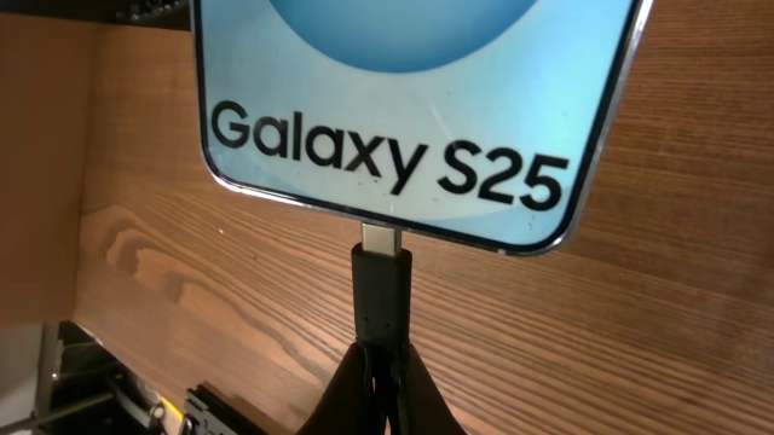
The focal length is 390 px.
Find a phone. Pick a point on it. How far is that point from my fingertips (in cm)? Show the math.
Where the fingertips would meet: pixel (382, 360), depth ≈ 9.5 cm
Phone: pixel (406, 114), depth ≈ 6.1 cm
Forward = object depth − fingertip depth = 6.1 − 9.5 = -3.4 cm
Right of the fingertips ≈ 0.4 cm
Down from the fingertips ≈ -5.1 cm
Distance = √(forward² + right² + down²) = √((-3.4)² + 0.4² + (-5.1)²) = 6.1 cm
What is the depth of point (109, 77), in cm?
63.3
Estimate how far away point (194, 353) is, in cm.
50.3
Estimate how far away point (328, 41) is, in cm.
6.2
